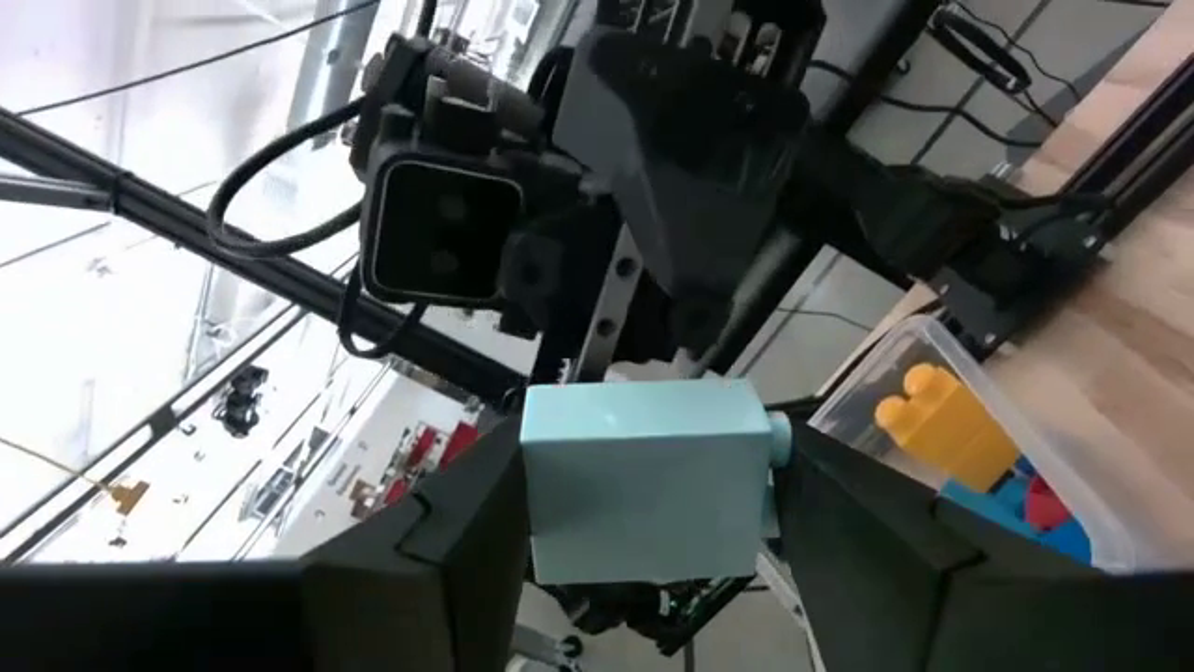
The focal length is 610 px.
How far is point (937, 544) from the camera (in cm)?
6.3
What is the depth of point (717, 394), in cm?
10.2
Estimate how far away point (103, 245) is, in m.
2.865
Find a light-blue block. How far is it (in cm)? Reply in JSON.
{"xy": [648, 454], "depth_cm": 9.4}
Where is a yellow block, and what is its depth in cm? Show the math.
Location: (939, 422)
Opposite edges: (903, 387), (996, 481)
Size in pixels = √((996 − 903)² + (481 − 387)²) = 132 px
Actual size ≈ 10.0 cm
Depth = focal length × actual size / size in pixels = 610 × 10.0 / 132 = 46.2 cm
